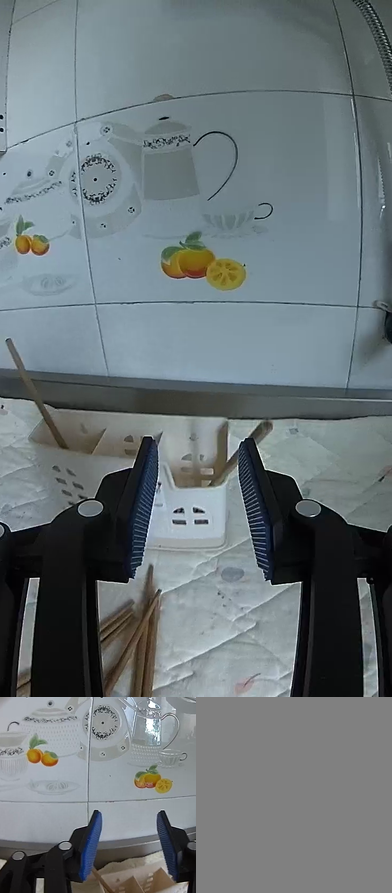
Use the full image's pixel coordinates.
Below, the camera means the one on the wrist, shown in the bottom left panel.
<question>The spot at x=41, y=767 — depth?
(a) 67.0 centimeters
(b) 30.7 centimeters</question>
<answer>(b) 30.7 centimeters</answer>
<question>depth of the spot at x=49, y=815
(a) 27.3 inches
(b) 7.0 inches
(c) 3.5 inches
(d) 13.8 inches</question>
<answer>(d) 13.8 inches</answer>
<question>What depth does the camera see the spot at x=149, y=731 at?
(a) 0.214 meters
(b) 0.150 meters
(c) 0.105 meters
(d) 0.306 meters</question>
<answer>(d) 0.306 meters</answer>
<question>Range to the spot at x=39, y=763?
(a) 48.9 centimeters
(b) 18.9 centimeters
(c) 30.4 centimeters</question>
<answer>(c) 30.4 centimeters</answer>
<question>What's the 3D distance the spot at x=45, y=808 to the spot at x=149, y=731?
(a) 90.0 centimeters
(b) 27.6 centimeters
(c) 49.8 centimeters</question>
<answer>(b) 27.6 centimeters</answer>
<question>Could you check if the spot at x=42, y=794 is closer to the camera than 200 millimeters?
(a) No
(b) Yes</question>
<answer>(a) No</answer>
